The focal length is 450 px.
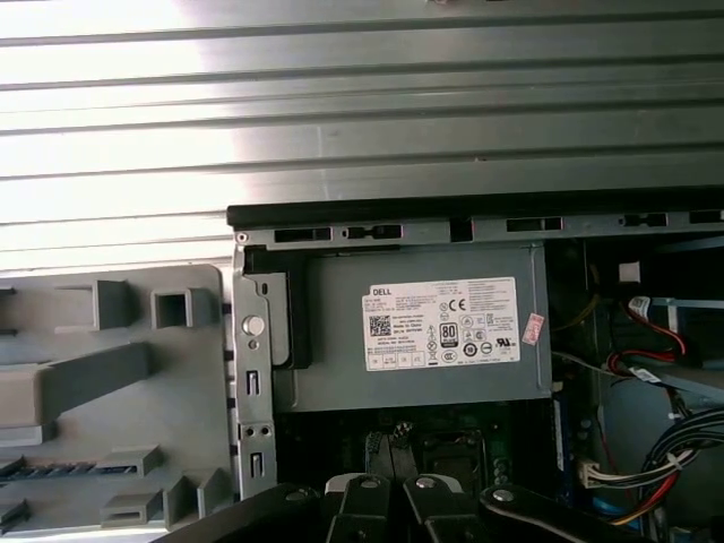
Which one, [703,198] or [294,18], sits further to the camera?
[294,18]

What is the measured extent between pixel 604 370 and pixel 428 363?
0.683 feet

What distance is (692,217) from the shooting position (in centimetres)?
21.9

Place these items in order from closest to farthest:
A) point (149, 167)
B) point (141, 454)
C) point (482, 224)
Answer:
point (482, 224)
point (141, 454)
point (149, 167)

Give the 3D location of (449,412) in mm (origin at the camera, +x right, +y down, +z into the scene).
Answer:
(73, 109, 364)

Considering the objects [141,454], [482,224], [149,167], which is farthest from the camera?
[149,167]

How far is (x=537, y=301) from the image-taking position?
22.5 cm

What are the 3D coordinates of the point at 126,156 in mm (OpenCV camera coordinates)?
(-200, -103, 380)

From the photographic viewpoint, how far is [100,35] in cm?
38.3

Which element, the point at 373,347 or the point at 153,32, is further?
the point at 153,32

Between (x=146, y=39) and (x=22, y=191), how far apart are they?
16.9 cm

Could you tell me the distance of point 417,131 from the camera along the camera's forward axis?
0.386 metres

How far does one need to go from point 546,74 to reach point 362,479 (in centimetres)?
39.5

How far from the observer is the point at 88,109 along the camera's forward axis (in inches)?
14.99

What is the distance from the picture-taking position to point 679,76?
0.390 metres

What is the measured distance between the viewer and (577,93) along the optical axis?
1.276 ft

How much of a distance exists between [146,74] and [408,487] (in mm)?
405

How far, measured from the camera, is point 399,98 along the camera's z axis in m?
0.386

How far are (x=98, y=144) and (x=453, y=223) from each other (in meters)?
0.326

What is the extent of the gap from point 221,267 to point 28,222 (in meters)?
0.169

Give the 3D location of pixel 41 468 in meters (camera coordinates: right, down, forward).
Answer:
(-0.259, 0.156, 0.360)

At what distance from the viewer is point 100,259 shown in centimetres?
37.7

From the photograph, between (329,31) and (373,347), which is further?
(329,31)
